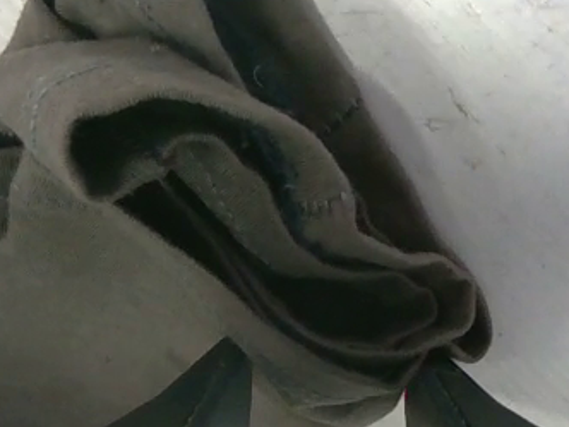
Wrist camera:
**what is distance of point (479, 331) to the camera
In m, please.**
0.132

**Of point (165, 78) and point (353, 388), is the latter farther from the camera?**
yes

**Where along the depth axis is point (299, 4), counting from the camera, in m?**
0.109

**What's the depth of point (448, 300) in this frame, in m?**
0.122

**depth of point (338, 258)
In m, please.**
0.120

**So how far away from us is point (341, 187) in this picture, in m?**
0.111

